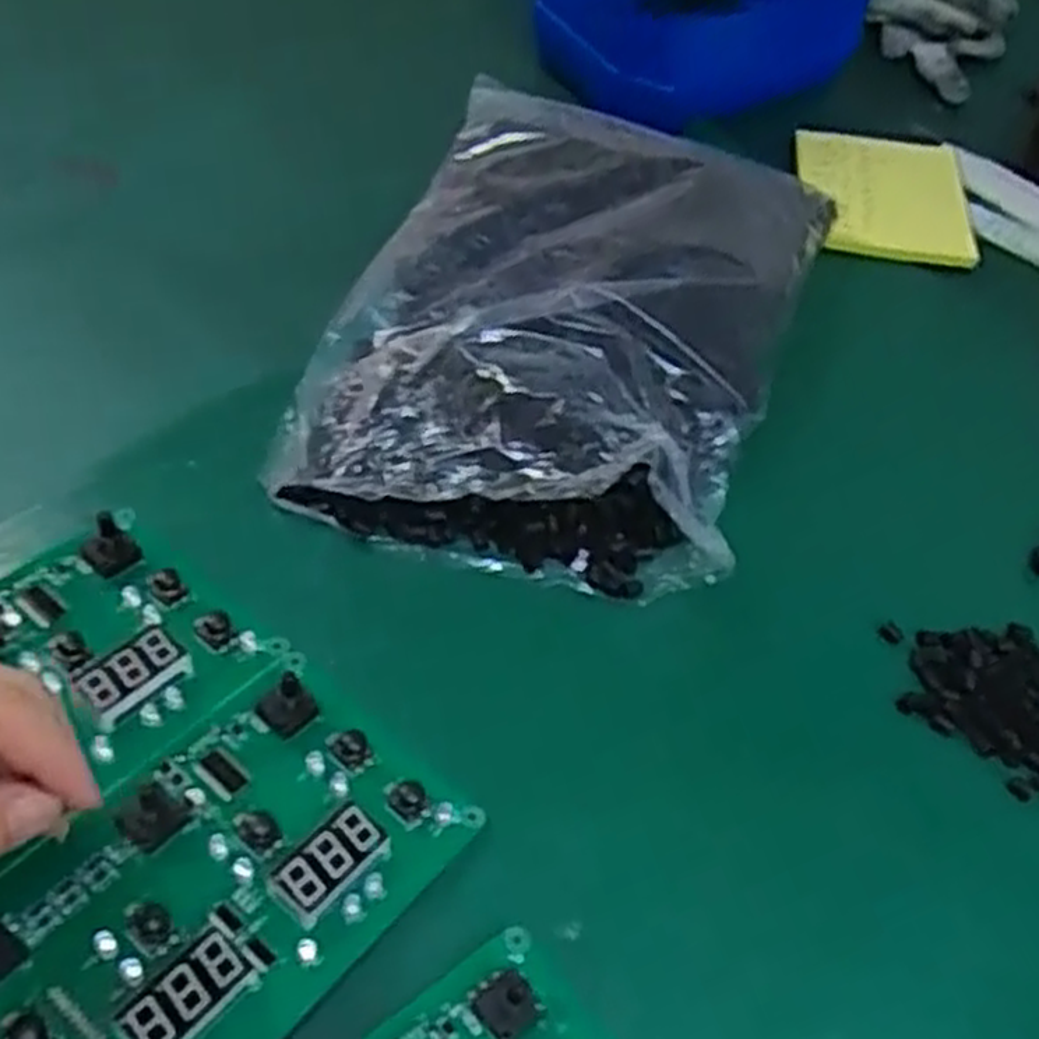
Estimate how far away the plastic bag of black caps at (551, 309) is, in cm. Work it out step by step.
Endpoints: (615, 116), (476, 569)
Real size ~ 22.6 cm
Size in the image = sqrt((615 - 476)**2 + (569 - 116)**2) = 474 px
Focal length ~ 1070 px
Depth = focal length * real size / size in the image = 1070 * 22.6 / 474 = 51.0 cm
